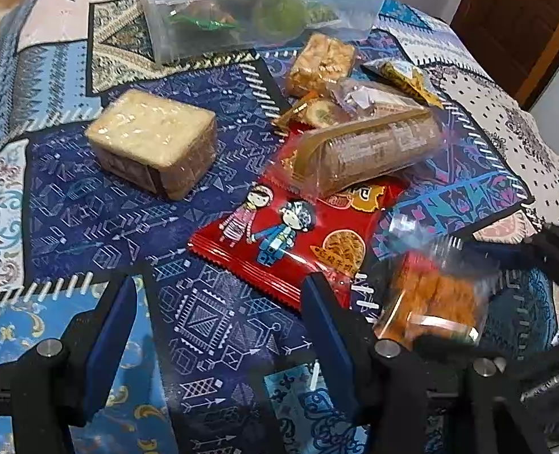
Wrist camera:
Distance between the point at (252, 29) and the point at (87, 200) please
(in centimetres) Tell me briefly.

The distance of the point at (252, 29) from the point at (87, 200) is about 22.2 cm.

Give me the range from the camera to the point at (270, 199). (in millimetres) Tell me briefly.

Seen from the camera, the point at (270, 199) lies at a depth of 190 mm.

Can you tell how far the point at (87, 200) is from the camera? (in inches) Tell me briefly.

The distance from the camera to the point at (87, 200) is 8.2 in.

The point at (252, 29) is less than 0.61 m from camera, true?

Yes.

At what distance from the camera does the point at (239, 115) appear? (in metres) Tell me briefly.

The range from the camera to the point at (239, 115) is 0.262 m.

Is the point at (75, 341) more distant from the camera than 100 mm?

No.

